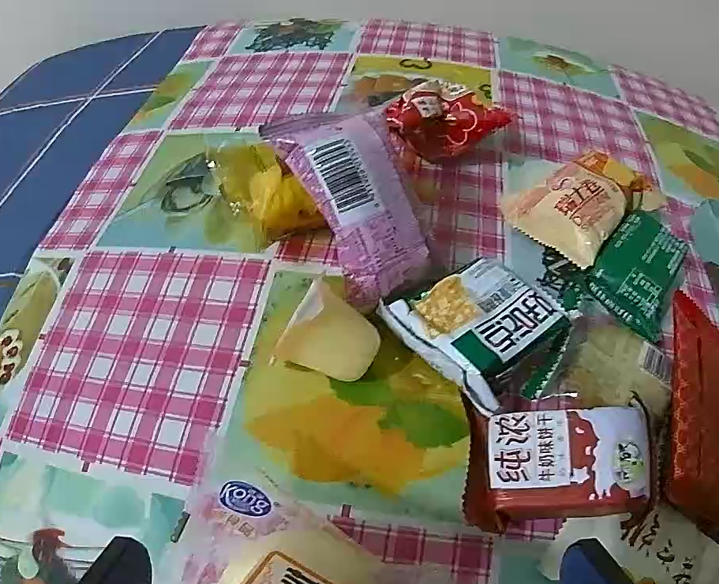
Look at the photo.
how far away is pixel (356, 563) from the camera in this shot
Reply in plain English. The distance between the lens and pixel (356, 563) is 137 mm.
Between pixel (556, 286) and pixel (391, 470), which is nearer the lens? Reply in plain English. Weighing pixel (391, 470) against pixel (556, 286) for camera distance, the nearer is pixel (391, 470).
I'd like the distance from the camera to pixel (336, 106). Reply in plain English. As far as I can tell, pixel (336, 106) is 352 mm from the camera.
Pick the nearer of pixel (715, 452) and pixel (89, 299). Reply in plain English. From the camera's viewpoint, the closer of pixel (715, 452) and pixel (89, 299) is pixel (715, 452).
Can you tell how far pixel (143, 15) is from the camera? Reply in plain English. Looking through the camera, pixel (143, 15) is about 490 mm away.
